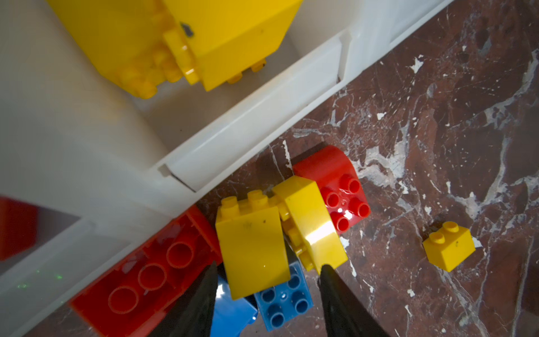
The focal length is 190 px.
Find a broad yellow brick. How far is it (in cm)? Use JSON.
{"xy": [250, 248], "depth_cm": 9.6}
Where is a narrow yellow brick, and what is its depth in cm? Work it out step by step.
Pixel: (312, 227)
Edges: (286, 234), (329, 215)
Size in the image = sqrt((329 - 286)**2 + (234 - 215)**2) = 47 px
Physical size ~ 2.6 cm
Distance = focal length * physical size / size in the image = 190 * 2.6 / 47 = 10.5 cm
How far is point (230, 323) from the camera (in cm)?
11.3
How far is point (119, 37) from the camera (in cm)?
7.4
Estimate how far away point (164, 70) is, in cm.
8.6
